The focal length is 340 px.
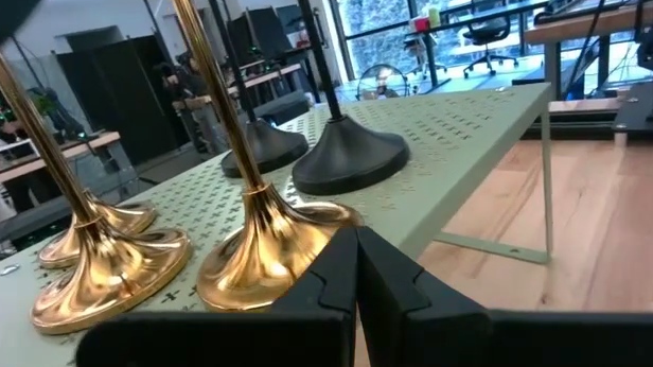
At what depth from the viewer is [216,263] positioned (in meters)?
0.136

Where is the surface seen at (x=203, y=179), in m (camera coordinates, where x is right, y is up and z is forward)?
(-0.099, 0.003, 0.274)

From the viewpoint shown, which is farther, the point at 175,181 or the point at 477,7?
the point at 477,7

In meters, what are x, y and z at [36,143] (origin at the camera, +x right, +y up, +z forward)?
(-0.116, 0.016, 0.135)

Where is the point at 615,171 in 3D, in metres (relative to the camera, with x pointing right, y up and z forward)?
(0.342, 0.014, 0.404)

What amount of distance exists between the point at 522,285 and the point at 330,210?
0.741 feet

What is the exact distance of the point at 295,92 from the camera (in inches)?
160.53

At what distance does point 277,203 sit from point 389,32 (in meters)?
4.936

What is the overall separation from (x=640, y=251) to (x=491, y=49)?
14.300 feet

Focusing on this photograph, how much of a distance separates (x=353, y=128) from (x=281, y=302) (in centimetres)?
14.2

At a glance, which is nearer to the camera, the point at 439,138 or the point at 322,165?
the point at 322,165

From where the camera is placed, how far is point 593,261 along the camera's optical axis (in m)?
0.293

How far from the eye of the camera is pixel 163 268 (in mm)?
148

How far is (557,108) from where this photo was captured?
59.1 cm

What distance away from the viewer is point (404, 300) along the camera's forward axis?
2.46 inches

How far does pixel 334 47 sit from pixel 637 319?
5532mm

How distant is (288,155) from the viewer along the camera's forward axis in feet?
0.818

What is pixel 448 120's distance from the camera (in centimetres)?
23.4

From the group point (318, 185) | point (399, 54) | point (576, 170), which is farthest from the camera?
point (399, 54)

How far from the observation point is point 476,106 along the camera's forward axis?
0.242m

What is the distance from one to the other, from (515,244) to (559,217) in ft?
0.205

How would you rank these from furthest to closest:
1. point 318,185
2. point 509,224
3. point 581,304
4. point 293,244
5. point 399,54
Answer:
point 399,54
point 509,224
point 581,304
point 318,185
point 293,244

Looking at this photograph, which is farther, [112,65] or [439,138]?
[112,65]
